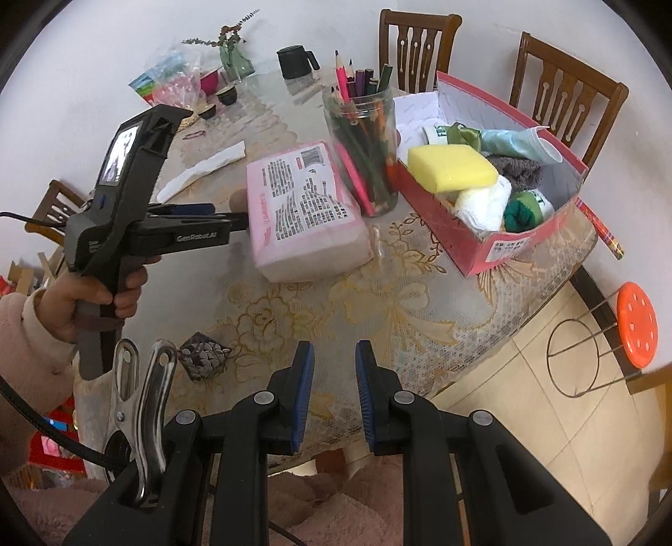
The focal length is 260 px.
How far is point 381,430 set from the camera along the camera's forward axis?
0.069 metres

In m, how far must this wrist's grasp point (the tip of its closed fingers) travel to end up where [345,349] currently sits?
0.081

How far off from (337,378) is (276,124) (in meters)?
0.472

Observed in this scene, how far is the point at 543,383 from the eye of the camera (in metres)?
0.714

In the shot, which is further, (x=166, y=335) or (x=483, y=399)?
(x=483, y=399)

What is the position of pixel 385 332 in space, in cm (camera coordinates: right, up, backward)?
(4.0, -4.2, -20.8)

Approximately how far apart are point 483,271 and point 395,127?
15.3 cm

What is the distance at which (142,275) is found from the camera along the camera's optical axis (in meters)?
0.165

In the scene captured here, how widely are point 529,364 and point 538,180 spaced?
90.3 cm

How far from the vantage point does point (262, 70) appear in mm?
775

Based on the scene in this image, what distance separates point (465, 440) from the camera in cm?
6.3

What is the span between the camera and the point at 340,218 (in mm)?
201

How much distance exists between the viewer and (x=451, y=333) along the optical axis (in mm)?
196

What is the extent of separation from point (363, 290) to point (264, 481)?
190mm

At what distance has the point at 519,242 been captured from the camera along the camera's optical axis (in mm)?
174

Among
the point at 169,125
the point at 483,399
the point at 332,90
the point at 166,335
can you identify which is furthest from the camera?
the point at 483,399

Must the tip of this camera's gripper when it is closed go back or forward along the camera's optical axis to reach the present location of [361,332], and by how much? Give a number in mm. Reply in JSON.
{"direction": "forward", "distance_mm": 83}

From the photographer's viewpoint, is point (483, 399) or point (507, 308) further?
point (483, 399)

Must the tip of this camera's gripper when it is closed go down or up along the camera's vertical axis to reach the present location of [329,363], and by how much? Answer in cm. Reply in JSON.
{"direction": "down", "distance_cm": 3.0}

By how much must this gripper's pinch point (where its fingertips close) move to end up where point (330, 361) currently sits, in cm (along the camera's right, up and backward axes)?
(-0.6, -2.9, -7.6)

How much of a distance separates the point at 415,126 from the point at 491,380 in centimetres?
87.8

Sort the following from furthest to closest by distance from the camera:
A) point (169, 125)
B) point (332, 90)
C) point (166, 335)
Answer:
point (166, 335), point (332, 90), point (169, 125)

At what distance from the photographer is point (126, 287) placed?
0.510 ft

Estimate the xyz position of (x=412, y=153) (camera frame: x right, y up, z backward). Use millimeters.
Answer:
(67, 114, -202)

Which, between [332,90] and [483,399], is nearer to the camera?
[332,90]

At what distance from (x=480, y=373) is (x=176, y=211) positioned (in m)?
0.998

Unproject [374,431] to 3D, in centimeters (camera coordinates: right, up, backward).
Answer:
(1.2, -4.6, -6.9)
